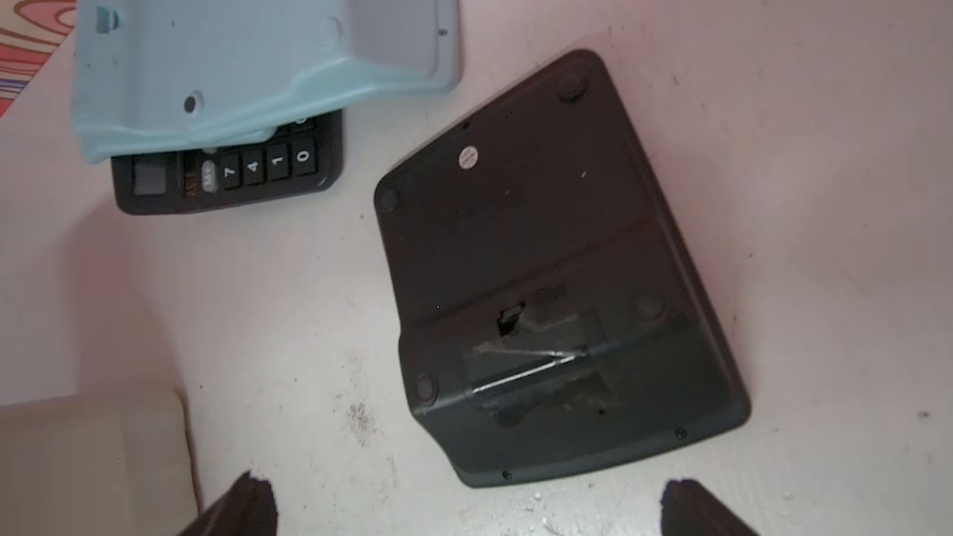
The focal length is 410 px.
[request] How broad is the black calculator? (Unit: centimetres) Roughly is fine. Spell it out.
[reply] Eleven centimetres.
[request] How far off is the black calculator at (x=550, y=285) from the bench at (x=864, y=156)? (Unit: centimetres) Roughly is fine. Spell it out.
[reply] Eleven centimetres.
